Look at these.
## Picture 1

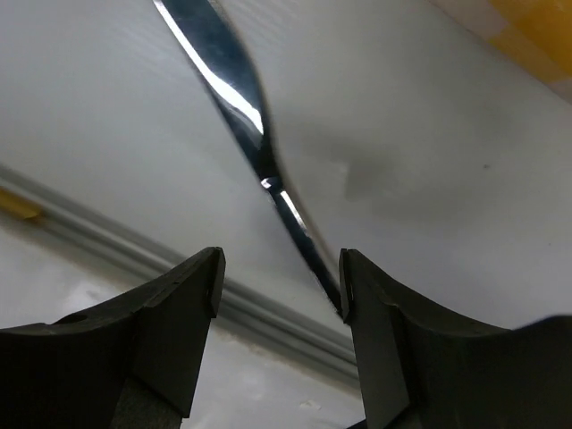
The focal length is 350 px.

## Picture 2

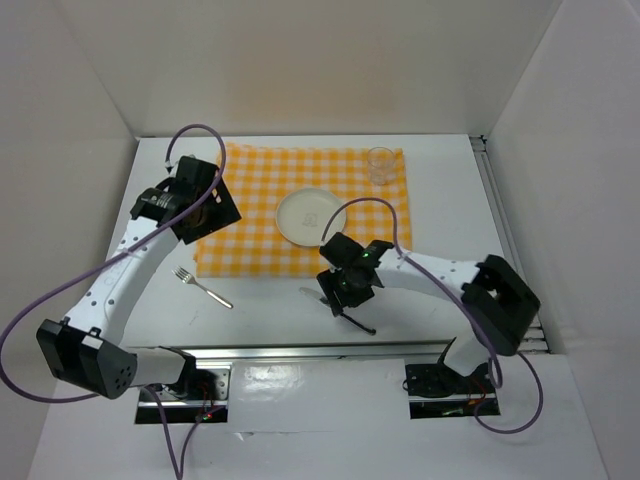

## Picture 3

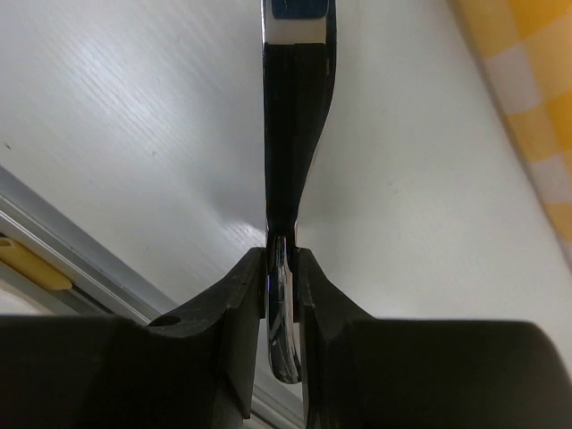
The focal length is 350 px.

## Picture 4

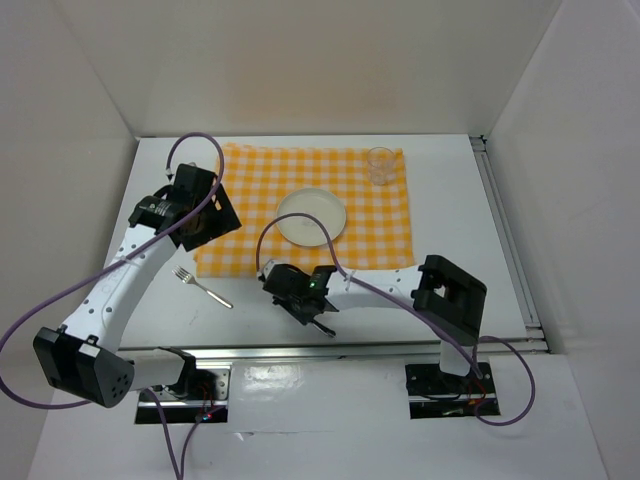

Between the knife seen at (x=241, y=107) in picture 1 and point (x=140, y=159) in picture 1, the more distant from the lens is point (x=140, y=159) in picture 1.
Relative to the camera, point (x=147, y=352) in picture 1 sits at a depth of 8.1 centimeters.
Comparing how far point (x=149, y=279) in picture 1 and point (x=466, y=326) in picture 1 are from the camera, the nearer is point (x=466, y=326) in picture 1.
